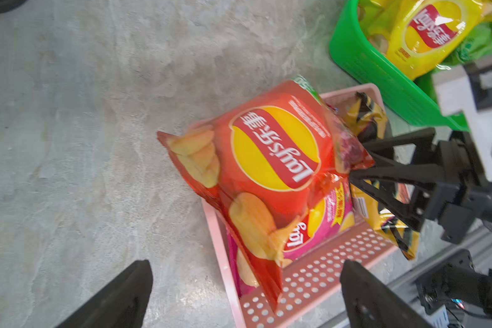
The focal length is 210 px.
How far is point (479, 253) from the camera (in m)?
0.522
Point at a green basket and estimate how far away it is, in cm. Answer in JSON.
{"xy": [357, 57], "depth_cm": 39.2}
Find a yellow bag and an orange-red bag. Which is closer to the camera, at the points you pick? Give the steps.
Yellow bag: at (434, 4), depth ≈ 33.4 cm
Orange-red bag: at (262, 159), depth ≈ 17.6 cm
Comparison: 17.6 < 33.4
Closer to the camera: orange-red bag
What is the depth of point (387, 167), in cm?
22.2
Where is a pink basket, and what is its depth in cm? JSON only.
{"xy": [311, 282], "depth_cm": 29.3}
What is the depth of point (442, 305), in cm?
45.5
